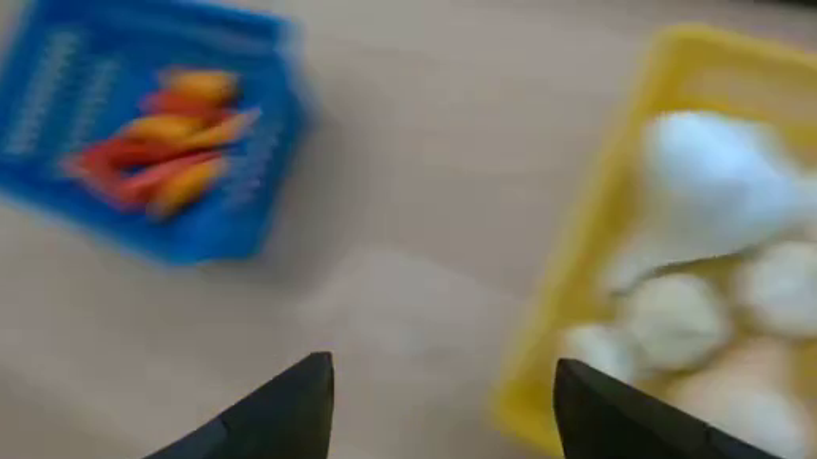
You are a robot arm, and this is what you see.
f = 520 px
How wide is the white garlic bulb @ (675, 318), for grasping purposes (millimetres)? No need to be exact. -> 35 mm
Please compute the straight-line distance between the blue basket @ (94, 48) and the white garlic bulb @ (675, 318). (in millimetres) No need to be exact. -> 322 mm
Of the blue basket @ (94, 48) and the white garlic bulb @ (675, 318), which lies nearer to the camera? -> the white garlic bulb
